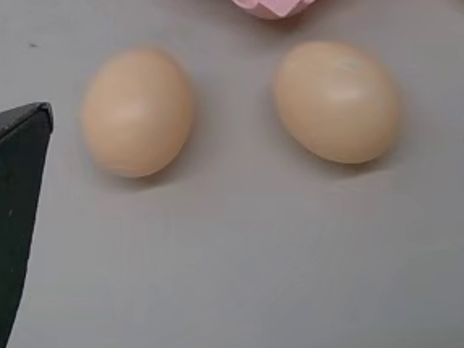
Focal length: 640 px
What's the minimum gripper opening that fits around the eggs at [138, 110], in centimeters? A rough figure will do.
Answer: Just about 4 cm.
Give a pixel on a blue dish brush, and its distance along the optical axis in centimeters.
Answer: I can't answer that: there isn't a blue dish brush in the photo.
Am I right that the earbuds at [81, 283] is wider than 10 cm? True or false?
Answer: I can't spot any earbuds.
